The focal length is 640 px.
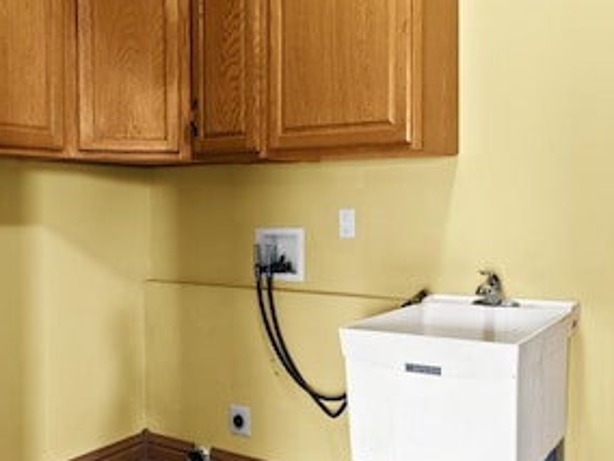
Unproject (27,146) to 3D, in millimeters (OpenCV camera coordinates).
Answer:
(-923, -286, 2291)

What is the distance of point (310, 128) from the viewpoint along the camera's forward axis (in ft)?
6.80

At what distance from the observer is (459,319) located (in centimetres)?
205

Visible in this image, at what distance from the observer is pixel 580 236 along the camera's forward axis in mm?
1885

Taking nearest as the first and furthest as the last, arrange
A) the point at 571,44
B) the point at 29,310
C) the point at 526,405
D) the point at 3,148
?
the point at 526,405
the point at 571,44
the point at 3,148
the point at 29,310

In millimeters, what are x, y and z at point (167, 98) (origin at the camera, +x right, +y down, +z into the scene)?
(-500, -490, 2445)

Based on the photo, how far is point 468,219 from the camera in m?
2.11

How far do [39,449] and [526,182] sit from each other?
7.10ft

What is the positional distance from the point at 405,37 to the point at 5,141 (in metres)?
1.34

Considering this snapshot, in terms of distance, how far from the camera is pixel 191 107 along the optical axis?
7.99 feet

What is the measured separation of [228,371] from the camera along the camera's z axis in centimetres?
282

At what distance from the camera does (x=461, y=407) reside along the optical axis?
1.51m

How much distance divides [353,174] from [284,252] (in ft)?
1.46

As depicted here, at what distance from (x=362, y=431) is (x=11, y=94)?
5.16 feet

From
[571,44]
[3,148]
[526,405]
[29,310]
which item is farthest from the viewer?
[29,310]

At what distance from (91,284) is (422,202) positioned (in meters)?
1.53

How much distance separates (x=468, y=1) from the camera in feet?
6.83

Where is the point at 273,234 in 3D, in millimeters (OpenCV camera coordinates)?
(-122, 16, 2644)

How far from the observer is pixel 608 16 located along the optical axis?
1815 millimetres

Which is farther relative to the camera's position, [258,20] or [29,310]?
[29,310]

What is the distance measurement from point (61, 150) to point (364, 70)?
1141 millimetres

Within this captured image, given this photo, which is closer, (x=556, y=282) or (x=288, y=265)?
(x=556, y=282)
